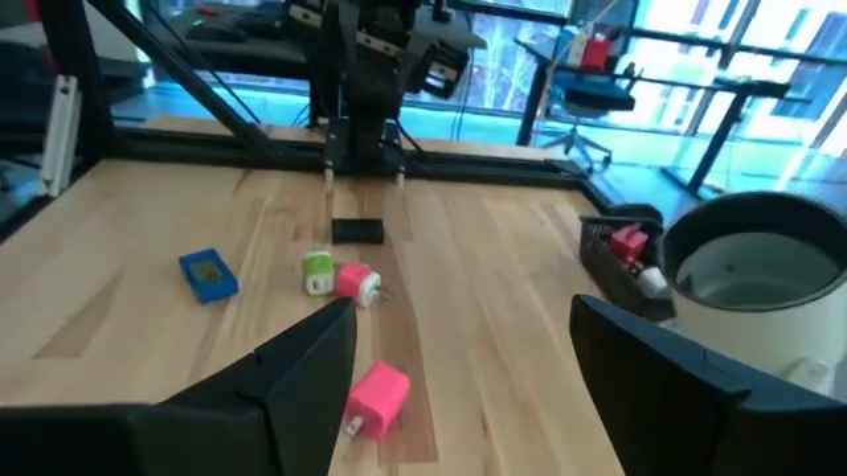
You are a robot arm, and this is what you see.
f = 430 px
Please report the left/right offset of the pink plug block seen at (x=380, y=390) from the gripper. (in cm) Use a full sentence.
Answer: The side-to-side move that centers the gripper on the pink plug block seen at (x=380, y=390) is 4.7 cm left.
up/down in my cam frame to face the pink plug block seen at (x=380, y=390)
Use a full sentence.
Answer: To aim directly at the pink plug block seen at (x=380, y=390), the end effector must shift, in its own camera frame, down.
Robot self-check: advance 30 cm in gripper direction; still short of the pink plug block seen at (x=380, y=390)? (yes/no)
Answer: No
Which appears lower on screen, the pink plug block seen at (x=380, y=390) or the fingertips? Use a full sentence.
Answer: The pink plug block seen at (x=380, y=390) is lower in the shot.
